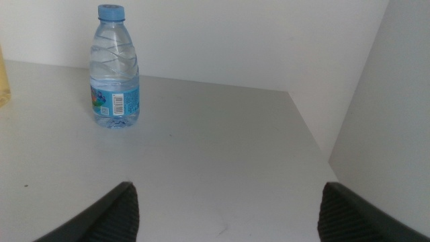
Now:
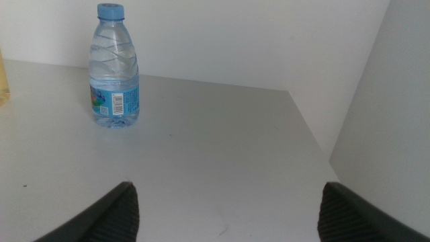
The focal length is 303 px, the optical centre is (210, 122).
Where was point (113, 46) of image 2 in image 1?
[113, 46]
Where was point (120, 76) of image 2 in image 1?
[120, 76]
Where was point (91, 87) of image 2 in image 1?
[92, 88]
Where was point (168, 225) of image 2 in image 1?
[169, 225]
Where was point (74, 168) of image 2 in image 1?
[75, 168]
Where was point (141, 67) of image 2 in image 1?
[141, 68]
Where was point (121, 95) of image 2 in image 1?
[121, 95]
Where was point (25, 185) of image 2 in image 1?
[26, 185]
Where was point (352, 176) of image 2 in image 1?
[351, 177]
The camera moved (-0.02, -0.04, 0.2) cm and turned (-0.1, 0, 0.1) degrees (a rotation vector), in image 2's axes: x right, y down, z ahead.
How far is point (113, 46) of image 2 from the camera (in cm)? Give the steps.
Match in image 1: (113, 46)
Lens distortion: small
Corrected for the turn = (113, 46) rotated by (0.1, 0, -0.1) degrees = (113, 46)
Disparity in x = 113 − 113 = 0 px, too small to triangulate
Estimated depth ≈ 39.5 cm
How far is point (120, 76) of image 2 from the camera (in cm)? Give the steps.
Match in image 1: (120, 76)
Lens distortion: small
Corrected for the turn = (120, 76) rotated by (0.1, 0, -0.1) degrees = (120, 76)
Disparity in x = 120 − 120 = 0 px, too small to triangulate
Estimated depth ≈ 41.2 cm
